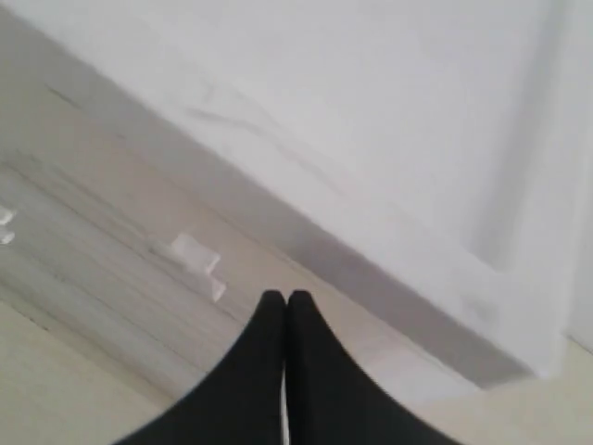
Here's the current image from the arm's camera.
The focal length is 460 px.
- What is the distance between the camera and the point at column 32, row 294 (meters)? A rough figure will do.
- 0.29 m.
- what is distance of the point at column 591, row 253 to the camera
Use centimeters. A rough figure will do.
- 38 cm.
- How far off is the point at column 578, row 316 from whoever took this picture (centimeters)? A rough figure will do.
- 44 cm.
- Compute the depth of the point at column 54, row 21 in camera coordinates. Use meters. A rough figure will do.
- 0.10 m.
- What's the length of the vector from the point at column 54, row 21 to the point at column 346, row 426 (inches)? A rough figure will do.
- 4 in.
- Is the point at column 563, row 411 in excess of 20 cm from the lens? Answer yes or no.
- Yes.
